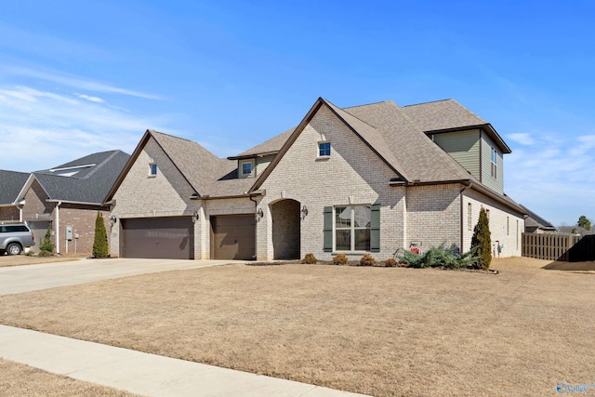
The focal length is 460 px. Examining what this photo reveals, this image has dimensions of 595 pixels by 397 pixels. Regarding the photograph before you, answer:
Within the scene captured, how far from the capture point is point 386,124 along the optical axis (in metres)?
23.8

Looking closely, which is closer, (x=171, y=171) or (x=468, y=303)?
(x=468, y=303)

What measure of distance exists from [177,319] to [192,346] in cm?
196

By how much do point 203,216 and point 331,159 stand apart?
8423 mm

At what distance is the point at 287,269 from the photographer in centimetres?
1708

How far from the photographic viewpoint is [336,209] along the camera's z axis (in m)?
20.2

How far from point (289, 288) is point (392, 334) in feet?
16.8

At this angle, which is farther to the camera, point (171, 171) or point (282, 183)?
point (171, 171)

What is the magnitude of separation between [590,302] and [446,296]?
3.12m

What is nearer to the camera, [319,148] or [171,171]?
[319,148]

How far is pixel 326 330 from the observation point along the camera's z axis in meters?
7.46

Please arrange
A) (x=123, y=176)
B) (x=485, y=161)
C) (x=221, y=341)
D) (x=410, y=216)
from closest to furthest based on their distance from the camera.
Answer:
(x=221, y=341) < (x=410, y=216) < (x=485, y=161) < (x=123, y=176)

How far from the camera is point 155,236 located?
88.0ft

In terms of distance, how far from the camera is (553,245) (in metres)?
27.0

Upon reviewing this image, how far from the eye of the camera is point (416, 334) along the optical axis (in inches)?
283

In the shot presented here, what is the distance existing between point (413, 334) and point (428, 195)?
12.0m

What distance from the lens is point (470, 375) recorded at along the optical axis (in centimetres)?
531

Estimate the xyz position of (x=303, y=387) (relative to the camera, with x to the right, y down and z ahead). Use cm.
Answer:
(7, 206, 507)

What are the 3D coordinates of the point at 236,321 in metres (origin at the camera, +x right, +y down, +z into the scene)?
(-1.08, 2.18, 8.24)

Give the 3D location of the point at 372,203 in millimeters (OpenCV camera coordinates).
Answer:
(3096, 192, 19219)

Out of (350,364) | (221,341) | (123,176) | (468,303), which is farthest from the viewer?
(123,176)

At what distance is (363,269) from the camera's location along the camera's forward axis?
17.0 meters

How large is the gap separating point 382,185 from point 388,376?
46.4 ft
